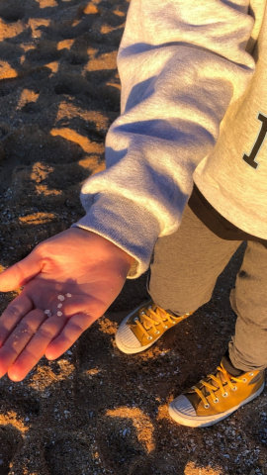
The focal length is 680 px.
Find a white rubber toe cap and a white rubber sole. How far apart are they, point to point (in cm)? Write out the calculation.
White rubber toe cap: pixel (127, 338), depth ≈ 157.0 cm
White rubber sole: pixel (208, 418), depth ≈ 149.1 cm
Gap in the image plane ≈ 24.1 cm
Depth gap = 157.0 - 149.1 = 7.9 cm
Total distance = √(gap in the image plane² + depth gap²) = √(24.1² + 7.9²) = 25.4 cm
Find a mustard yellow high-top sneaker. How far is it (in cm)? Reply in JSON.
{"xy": [216, 397], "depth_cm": 150.1}
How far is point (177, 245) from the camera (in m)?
1.394
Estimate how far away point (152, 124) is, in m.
1.078
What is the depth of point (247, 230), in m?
1.255
